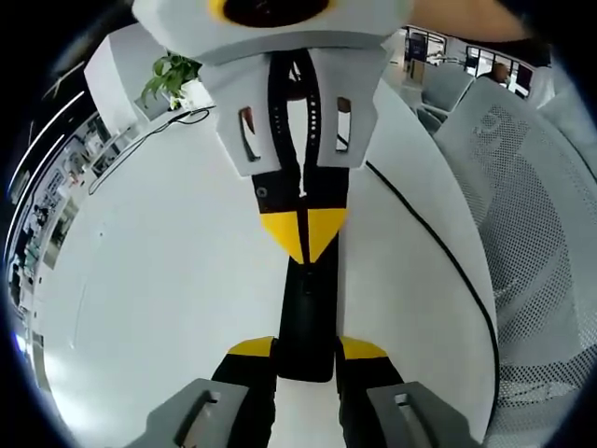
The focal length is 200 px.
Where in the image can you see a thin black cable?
[438,243]

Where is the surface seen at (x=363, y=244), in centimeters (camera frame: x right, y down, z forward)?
(4.9, 0.7, 16.8)

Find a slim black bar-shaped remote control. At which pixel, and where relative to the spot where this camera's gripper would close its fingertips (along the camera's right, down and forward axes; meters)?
(306, 308), offset (0.001, 0.005, 0.021)

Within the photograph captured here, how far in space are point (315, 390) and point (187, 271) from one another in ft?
0.529

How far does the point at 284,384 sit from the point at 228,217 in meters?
0.171

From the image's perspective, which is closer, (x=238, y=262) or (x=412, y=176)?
(x=238, y=262)

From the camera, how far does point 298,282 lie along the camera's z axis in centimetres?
15.7

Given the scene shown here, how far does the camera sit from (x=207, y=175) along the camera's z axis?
25.1 centimetres

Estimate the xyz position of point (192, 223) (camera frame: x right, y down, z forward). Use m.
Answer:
(-0.135, -0.015, 0.203)

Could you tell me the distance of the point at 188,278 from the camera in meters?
0.167

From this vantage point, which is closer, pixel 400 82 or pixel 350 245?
pixel 350 245

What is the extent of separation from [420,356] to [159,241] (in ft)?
0.979

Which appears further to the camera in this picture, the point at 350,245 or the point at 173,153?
the point at 173,153

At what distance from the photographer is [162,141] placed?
40.0 centimetres

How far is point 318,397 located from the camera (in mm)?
108

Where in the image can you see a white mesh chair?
(532, 233)

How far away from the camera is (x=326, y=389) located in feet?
0.364

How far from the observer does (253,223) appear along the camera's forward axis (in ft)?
0.633

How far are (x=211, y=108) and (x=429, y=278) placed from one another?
68.6 cm

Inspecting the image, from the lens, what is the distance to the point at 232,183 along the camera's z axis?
9.14 inches
